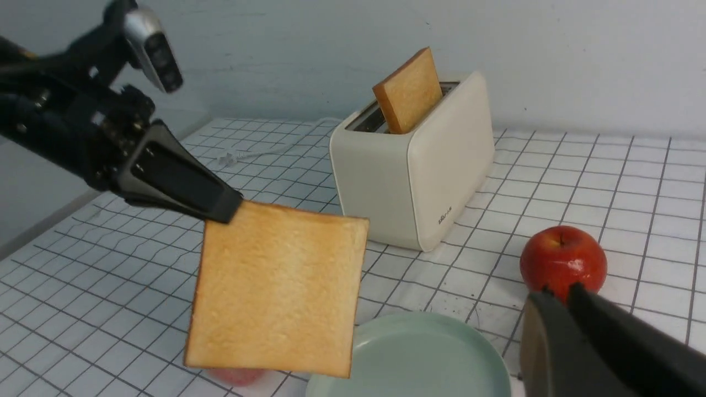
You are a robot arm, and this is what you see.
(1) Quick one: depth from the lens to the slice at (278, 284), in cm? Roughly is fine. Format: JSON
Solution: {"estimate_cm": 35}
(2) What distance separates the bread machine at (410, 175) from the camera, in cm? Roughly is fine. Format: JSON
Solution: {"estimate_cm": 53}
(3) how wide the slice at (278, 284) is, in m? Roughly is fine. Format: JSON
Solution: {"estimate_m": 0.11}
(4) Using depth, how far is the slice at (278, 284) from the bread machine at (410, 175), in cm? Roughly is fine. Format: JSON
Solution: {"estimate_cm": 23}
